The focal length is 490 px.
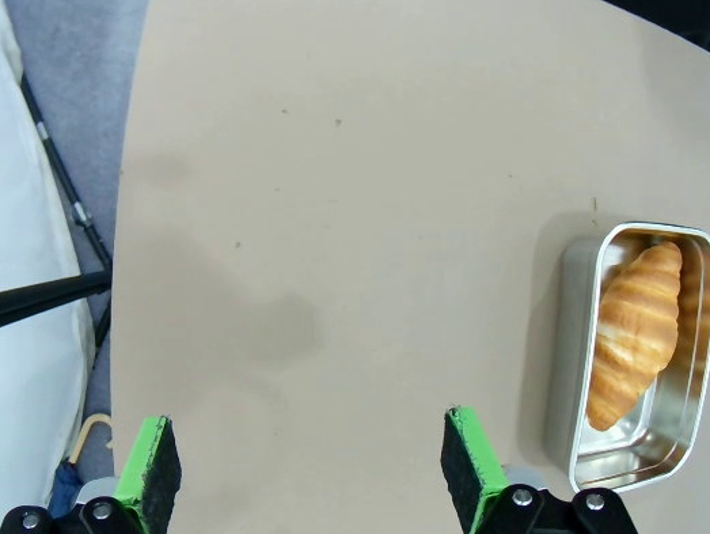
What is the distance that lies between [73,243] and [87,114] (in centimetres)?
33.4

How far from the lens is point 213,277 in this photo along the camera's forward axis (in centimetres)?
29.0

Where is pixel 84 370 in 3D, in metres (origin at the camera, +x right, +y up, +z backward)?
(-0.640, -0.240, -1.031)

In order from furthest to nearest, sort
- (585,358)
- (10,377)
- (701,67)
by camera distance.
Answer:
(10,377) → (701,67) → (585,358)

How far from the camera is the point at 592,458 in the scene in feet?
1.105

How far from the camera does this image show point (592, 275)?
0.278 m

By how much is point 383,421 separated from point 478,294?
10.5cm

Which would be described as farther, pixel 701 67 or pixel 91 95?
pixel 91 95

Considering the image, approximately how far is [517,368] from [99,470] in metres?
1.145

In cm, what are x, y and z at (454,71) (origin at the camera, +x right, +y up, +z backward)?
(6.6, 13.0, -30.5)

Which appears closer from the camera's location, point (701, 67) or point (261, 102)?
point (261, 102)

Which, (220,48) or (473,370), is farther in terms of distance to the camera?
(473,370)

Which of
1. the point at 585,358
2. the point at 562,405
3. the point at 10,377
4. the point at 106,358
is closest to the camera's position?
the point at 585,358

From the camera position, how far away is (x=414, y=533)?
324 millimetres

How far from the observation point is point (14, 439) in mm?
750

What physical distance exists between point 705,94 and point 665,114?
6.5 cm

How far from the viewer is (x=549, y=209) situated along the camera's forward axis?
0.322 meters

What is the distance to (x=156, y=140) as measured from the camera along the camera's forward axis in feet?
0.916

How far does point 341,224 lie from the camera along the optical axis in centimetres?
30.0

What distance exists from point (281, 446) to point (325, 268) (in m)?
0.119

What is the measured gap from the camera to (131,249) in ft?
0.921

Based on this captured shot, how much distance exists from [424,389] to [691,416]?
0.212 meters

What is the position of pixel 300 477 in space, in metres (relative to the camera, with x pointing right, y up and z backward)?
(-0.036, -0.140, -0.307)
